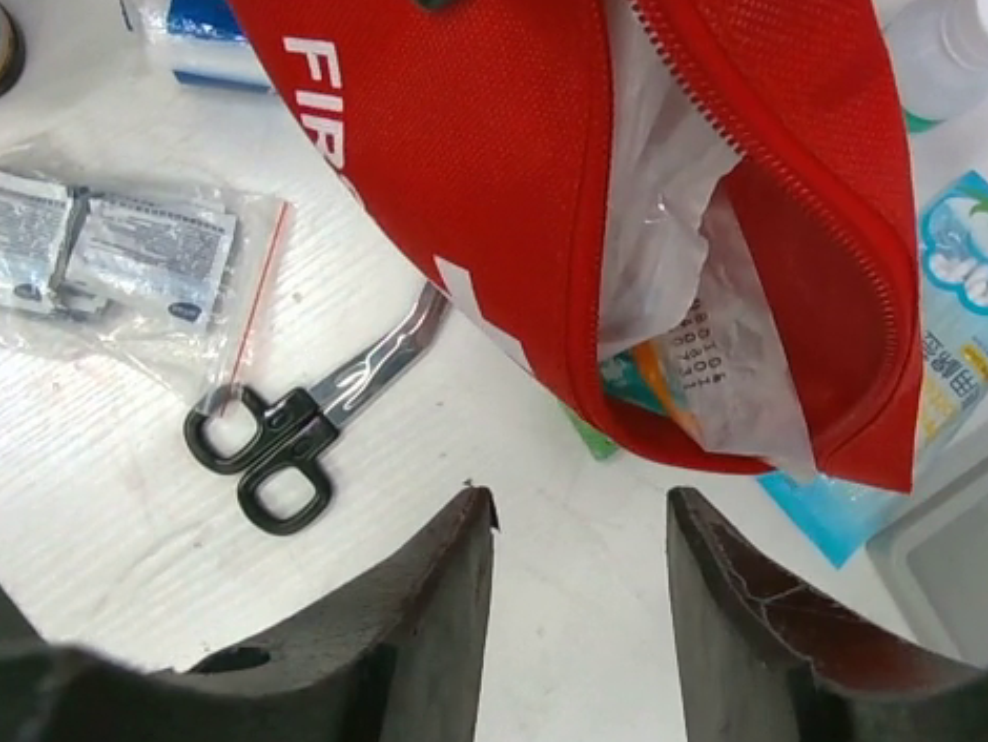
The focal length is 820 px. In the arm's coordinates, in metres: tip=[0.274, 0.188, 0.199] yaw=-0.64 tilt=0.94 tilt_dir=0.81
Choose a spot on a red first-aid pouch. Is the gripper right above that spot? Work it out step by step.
Red first-aid pouch: pixel (461, 114)
Where the gripper would land: (503, 471)
Error right in the picture ≈ -0.021 m
Error up in the picture ≈ 0.069 m
Picture right, in the arm's axes = (cos(yaw), sin(yaw)) = (cos(-0.64), sin(-0.64)) = (0.802, -0.597)
Picture up, in the arm's axes = (-sin(yaw), cos(yaw)) = (0.597, 0.802)
Move = error right × picture right + error up × picture up = -0.021 × (0.802, -0.597) + 0.069 × (0.597, 0.802) = (0.024, 0.068) m
Goal = tip + move = (0.274, 0.188) + (0.024, 0.068) = (0.298, 0.256) m
Distance to move = √(0.024² + 0.068²) = 0.072 m
Lined up (within 0.02 m)? 0.072 ≥ 0.02, so no
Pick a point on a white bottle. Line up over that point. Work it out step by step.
White bottle: pixel (949, 45)
Where the gripper would land: (503, 471)
Error right in the picture ≈ 0.148 m
Error up in the picture ≈ 0.150 m
Picture right, in the arm's axes = (cos(yaw), sin(yaw)) = (cos(-0.64), sin(-0.64)) = (0.802, -0.597)
Picture up, in the arm's axes = (-sin(yaw), cos(yaw)) = (0.597, 0.802)
Move = error right × picture right + error up × picture up = 0.148 × (0.802, -0.597) + 0.150 × (0.597, 0.802) = (0.208, 0.032) m
Goal = tip + move = (0.274, 0.188) + (0.208, 0.032) = (0.482, 0.220) m
Distance to move = √(0.208² + 0.032²) = 0.210 m
Lined up before moving (within 0.02 m)? 0.210 ≥ 0.02, so no
